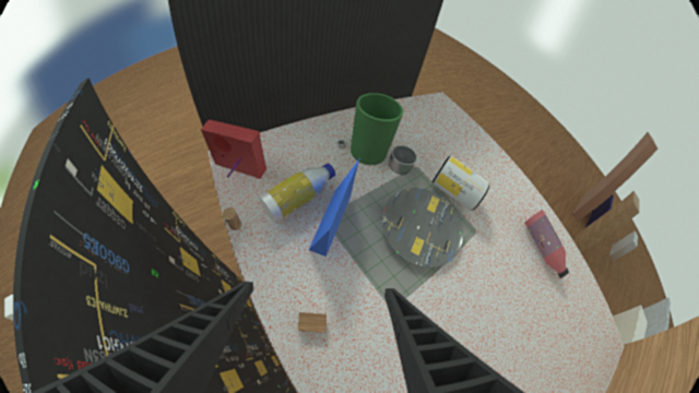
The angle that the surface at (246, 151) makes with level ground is 90°.
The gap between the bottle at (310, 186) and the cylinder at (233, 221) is 0.047 m.
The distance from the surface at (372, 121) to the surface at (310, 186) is 0.160 m.
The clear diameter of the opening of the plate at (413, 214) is 0.168 m.
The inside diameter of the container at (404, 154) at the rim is 0.055 m.
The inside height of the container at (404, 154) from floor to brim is 0.036 m.
